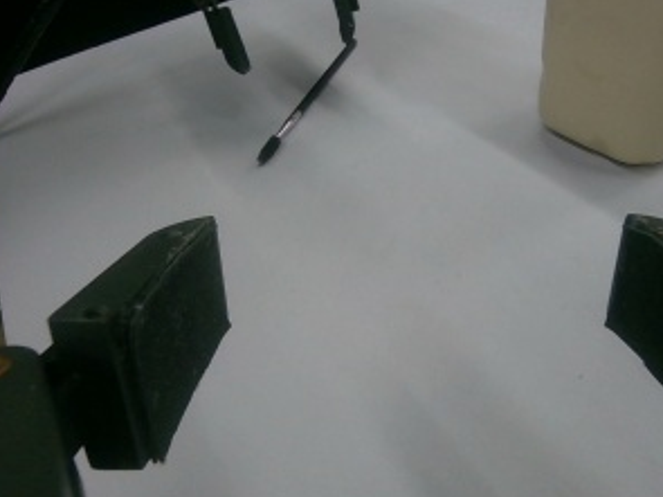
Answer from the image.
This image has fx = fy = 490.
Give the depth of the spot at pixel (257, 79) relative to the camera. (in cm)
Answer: 40.2 cm
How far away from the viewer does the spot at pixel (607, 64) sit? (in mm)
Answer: 216 mm
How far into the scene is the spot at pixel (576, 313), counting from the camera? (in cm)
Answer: 19.1 cm
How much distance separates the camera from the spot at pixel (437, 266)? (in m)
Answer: 0.226 m
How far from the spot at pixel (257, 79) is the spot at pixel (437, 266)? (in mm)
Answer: 251 mm
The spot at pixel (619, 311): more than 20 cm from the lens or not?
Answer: No
